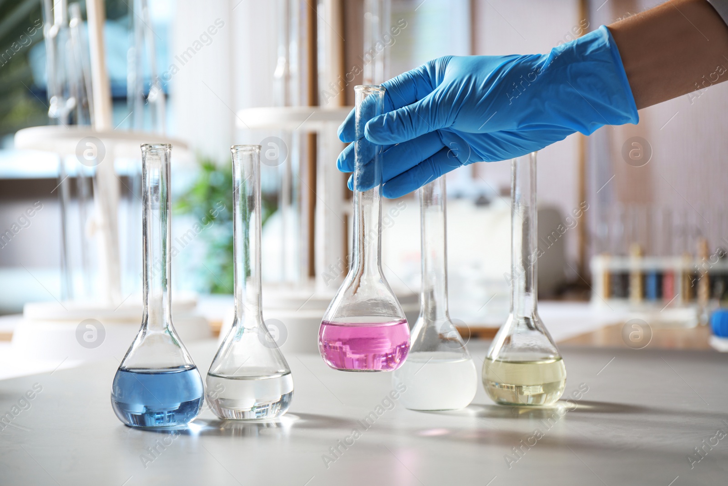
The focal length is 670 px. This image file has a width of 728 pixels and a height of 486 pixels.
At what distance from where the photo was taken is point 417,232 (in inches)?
98.9

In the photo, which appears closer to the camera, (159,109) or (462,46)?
(159,109)

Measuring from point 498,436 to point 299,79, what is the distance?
1221mm

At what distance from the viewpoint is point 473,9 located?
3162 millimetres

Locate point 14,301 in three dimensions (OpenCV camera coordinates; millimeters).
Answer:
(-2279, 383, 4348)

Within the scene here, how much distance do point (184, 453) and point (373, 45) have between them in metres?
1.05

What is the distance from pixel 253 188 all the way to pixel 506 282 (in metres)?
1.72

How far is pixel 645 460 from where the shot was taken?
1.66 ft

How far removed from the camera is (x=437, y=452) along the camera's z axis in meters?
0.52

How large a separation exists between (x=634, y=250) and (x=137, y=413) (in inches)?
81.2

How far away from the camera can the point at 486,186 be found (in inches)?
120

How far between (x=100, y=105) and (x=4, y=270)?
147 inches

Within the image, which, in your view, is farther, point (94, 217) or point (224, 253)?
point (224, 253)

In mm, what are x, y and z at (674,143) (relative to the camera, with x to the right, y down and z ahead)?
(1311, -421, 2816)

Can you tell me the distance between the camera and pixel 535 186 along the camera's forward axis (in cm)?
68

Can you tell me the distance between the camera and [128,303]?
1.35m

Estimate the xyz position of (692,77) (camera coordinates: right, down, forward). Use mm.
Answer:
(410, -206, 831)

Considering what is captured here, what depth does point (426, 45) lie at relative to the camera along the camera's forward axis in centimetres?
327

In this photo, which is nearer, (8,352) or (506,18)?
(8,352)

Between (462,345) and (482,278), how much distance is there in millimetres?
1595

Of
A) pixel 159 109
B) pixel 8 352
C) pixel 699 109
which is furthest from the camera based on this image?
pixel 699 109

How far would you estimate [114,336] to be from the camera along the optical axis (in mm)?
1268

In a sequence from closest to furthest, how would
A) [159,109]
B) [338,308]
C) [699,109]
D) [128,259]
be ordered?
[338,308], [159,109], [128,259], [699,109]
